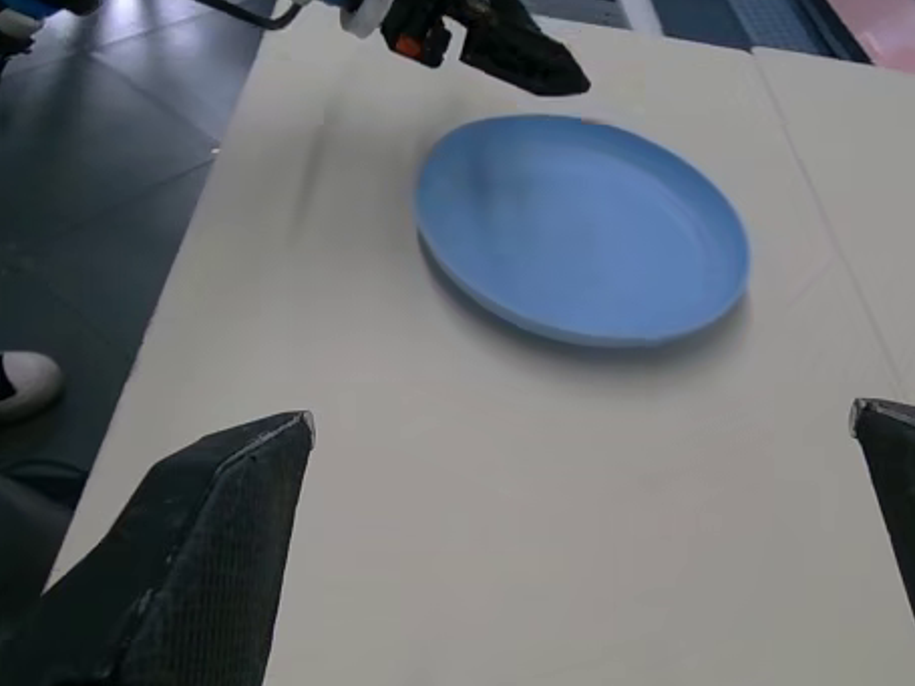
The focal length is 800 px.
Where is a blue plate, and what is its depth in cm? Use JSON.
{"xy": [568, 224], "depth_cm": 43.1}
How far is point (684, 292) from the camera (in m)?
0.409
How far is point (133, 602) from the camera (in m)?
0.060
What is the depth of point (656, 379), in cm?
37.7
